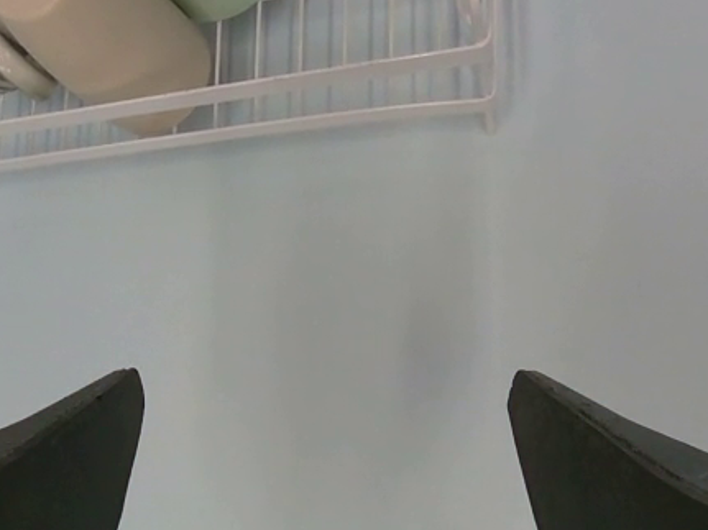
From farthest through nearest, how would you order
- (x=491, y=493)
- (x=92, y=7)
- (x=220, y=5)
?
(x=220, y=5)
(x=491, y=493)
(x=92, y=7)

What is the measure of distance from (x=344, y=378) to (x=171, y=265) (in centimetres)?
13.8

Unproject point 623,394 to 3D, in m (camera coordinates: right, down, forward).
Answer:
(0.139, 0.067, 0.332)

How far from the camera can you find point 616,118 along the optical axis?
358 mm

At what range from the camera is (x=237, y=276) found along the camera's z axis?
401 millimetres

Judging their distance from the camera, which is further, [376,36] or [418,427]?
[376,36]

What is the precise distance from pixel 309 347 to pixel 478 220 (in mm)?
122

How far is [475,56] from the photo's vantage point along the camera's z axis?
294mm

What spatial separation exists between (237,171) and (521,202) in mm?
177

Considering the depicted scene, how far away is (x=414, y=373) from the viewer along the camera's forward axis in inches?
14.24

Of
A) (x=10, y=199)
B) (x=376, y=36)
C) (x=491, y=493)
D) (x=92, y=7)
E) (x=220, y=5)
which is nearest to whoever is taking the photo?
(x=92, y=7)

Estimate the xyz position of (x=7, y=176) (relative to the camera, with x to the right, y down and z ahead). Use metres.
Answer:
(-0.254, -0.065, 0.464)

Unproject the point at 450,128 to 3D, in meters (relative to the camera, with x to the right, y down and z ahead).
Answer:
(0.056, -0.079, 0.382)

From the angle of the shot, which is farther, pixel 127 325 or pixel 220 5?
pixel 127 325

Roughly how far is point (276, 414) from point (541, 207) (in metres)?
0.193

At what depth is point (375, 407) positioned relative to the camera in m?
0.364

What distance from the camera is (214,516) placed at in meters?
0.377

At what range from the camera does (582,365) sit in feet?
1.114

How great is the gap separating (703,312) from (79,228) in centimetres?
38.7

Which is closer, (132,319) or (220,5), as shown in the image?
(220,5)

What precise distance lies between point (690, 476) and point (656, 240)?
284mm

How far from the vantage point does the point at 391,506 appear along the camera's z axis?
1.152 feet

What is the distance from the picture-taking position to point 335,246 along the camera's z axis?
388mm
